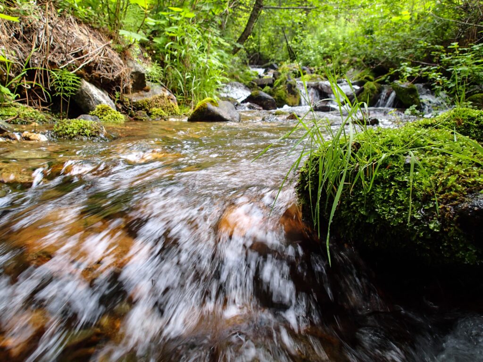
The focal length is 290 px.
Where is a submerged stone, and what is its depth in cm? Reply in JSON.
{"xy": [214, 112], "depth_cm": 191.5}
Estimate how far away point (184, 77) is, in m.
2.232
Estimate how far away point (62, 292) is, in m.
0.626
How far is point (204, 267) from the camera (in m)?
0.671
